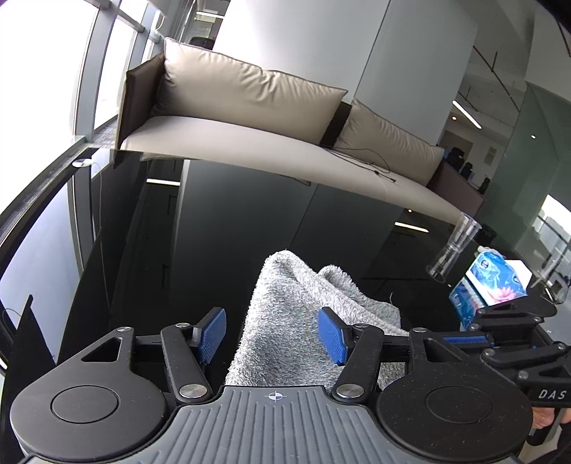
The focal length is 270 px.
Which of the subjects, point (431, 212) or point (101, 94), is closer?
point (431, 212)

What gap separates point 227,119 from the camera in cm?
116.0

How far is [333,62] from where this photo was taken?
4.521ft

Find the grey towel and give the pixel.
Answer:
[286, 321]

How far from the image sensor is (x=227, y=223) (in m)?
0.339

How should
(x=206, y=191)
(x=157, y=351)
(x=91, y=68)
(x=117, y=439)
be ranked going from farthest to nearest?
(x=91, y=68) > (x=206, y=191) > (x=157, y=351) > (x=117, y=439)

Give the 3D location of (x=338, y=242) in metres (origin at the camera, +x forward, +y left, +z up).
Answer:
(0.389, -0.099, 0.010)

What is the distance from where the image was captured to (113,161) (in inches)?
15.19

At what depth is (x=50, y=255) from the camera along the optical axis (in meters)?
0.197

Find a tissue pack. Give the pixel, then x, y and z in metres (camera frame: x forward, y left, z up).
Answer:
(489, 286), at (0.403, -0.439, -0.073)

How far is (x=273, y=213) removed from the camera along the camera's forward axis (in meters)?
0.398

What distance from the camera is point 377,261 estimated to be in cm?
38.0

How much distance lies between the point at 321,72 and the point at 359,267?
62.59 inches

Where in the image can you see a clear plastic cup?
(453, 246)

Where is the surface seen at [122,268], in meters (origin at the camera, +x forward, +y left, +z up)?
(0.224, 0.142, -0.018)

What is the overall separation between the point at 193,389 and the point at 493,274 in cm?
57.7

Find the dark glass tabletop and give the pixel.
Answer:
(221,228)

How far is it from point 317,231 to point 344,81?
1600 millimetres

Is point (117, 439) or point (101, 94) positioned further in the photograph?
point (101, 94)

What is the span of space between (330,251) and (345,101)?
1.616 metres

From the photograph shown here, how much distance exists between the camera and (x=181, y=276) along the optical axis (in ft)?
0.792
